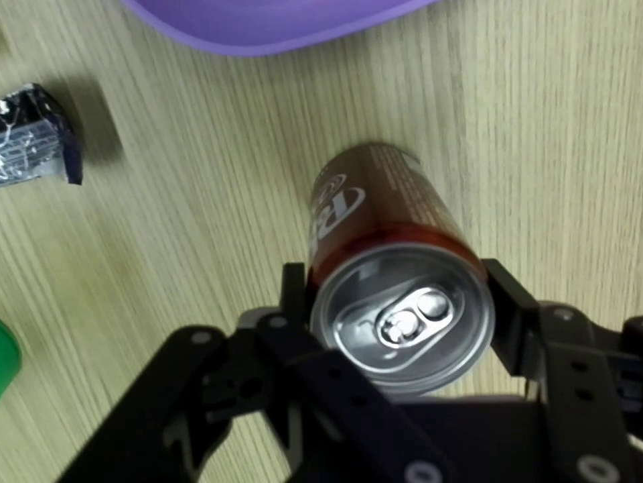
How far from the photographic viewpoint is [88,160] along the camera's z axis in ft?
0.77

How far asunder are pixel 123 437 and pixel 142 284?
0.624 ft

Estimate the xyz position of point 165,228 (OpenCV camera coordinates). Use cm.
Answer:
(-8.1, -0.7, 25.0)

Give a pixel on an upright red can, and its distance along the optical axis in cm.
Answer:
(396, 265), 14.6 cm

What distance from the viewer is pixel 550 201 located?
0.24m

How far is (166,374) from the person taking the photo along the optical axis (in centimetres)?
10.2

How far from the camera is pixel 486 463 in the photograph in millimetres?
84

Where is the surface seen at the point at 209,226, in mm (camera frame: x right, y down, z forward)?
(-57, -8, 249)

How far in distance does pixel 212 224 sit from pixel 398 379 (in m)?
0.13

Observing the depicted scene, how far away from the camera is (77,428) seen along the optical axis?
31.2cm

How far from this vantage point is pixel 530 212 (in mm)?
246

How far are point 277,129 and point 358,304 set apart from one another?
0.11m

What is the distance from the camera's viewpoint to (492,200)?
0.24 meters

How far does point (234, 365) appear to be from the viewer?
11.5cm

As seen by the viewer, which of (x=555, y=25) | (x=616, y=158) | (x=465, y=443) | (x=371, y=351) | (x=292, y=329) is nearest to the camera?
(x=465, y=443)

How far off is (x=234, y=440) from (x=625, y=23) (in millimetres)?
302

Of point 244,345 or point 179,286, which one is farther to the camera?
point 179,286

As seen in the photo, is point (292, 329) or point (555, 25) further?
point (555, 25)

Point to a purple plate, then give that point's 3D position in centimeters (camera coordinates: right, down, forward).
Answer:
(276, 27), at (-1.9, -8.9, 20.4)
